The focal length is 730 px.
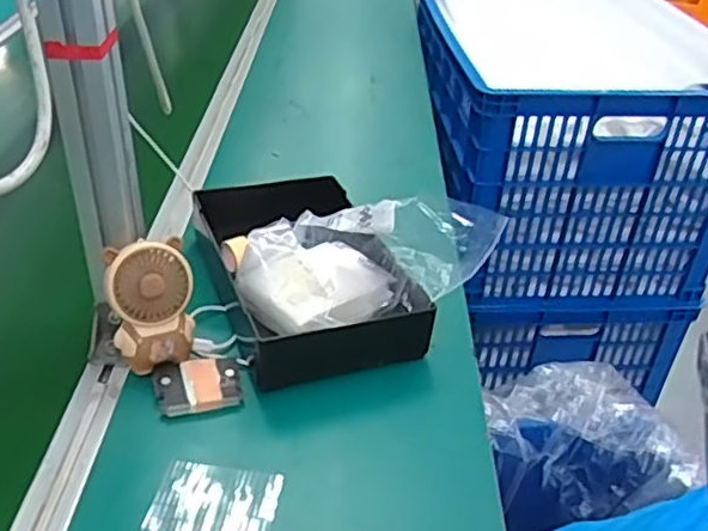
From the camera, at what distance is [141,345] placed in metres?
0.592

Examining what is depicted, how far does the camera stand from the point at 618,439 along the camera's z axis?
79.1cm

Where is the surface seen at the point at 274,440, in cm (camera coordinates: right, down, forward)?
(-6.2, 13.7, 57.1)

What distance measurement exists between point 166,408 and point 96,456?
64 mm

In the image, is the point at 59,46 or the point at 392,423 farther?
the point at 392,423

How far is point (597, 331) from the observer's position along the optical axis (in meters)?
1.317

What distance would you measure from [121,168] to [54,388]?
0.270 m

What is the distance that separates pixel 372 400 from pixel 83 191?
292 mm

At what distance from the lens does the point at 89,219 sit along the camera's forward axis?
0.592 metres

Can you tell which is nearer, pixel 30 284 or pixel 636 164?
pixel 30 284

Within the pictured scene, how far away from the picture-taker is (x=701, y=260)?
1.257 metres

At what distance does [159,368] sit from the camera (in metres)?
0.603

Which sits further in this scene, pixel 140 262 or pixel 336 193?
pixel 336 193

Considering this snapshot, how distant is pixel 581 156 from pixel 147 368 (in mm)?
784

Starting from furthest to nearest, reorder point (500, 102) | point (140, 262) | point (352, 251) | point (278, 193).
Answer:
point (500, 102) > point (278, 193) > point (352, 251) > point (140, 262)

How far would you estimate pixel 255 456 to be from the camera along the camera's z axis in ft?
1.814

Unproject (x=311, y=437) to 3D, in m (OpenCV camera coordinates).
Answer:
(-0.034, 0.136, 0.580)

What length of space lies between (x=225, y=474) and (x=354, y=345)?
0.149 m

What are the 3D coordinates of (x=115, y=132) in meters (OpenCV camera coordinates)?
(-0.184, -0.103, 0.561)

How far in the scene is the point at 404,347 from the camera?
2.098 feet

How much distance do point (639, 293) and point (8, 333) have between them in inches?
39.96

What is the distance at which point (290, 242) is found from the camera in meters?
0.644

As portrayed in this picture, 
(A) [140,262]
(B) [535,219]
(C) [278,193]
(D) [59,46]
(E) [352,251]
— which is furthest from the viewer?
(B) [535,219]
